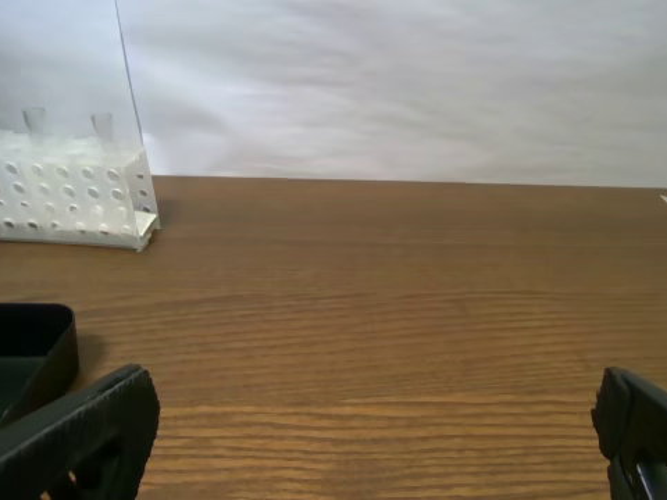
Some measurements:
1. What's the lateral misalignment of the white rack at column 53, row 189 relative to the jaws? Measure in m. A rough figure will do. Answer in JSON. Positive means right.
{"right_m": -0.31}
2. How far apart are the jaw tips and the black tray at column 4, row 345? Measure in m. A rough figure will do. Answer in JSON.
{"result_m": 0.33}
3. What is the projected distance from the fingertips to the white rack at column 53, row 189 along the approach direction? Measure in m. A rough figure will do. Answer in JSON.
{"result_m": 0.29}
